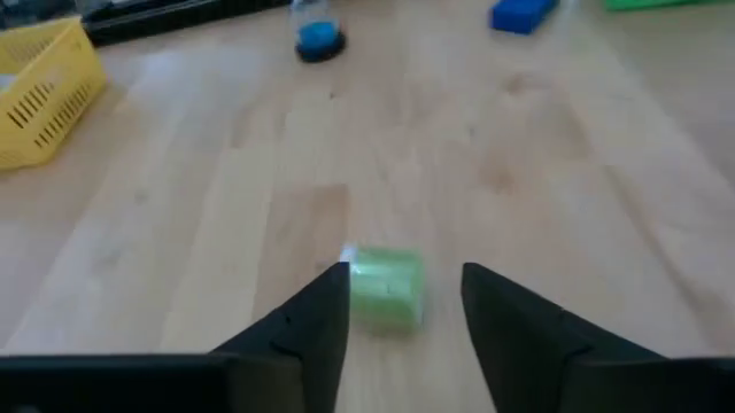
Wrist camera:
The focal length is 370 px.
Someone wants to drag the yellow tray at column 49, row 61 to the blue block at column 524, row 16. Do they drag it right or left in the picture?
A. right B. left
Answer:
A
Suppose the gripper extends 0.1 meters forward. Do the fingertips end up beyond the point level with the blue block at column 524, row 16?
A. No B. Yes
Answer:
A
